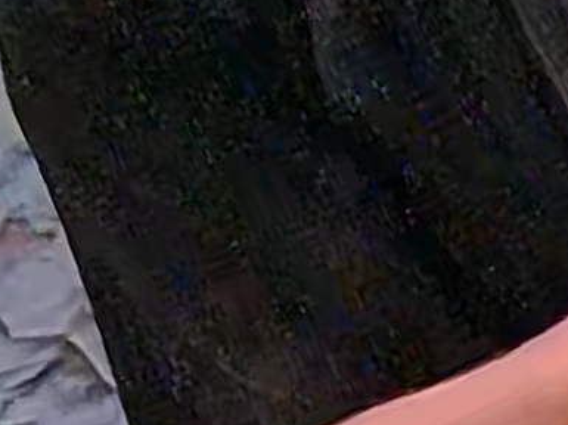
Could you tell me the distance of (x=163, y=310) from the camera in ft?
1.439

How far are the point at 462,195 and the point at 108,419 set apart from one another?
0.209 m

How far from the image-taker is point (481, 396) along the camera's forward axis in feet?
0.714

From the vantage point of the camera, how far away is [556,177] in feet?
1.442

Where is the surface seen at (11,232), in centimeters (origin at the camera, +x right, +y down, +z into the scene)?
(-14.2, 1.0, 60.7)

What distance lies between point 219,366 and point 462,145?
0.127 m

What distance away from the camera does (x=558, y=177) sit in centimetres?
44.0

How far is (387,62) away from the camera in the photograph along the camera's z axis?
412 millimetres

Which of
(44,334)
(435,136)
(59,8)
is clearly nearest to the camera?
(59,8)

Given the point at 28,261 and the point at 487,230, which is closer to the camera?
the point at 487,230

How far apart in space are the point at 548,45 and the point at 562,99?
0.89 inches

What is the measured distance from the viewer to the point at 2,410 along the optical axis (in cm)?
54.8

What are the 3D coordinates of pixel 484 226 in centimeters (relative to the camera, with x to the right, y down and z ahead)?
(7.9, 0.5, 45.1)

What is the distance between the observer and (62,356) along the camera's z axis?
568mm

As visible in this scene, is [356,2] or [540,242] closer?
[356,2]

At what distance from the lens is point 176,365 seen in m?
0.447

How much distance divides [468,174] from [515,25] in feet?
0.199

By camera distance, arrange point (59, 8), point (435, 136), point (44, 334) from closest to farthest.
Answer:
point (59, 8) → point (435, 136) → point (44, 334)

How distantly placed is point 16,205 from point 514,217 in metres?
0.284

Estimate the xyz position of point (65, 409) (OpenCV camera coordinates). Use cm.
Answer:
(-10.2, 9.2, 55.0)

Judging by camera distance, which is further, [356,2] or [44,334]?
[44,334]

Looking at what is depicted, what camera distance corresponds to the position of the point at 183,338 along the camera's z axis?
44.4 cm

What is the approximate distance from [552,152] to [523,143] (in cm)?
1.2
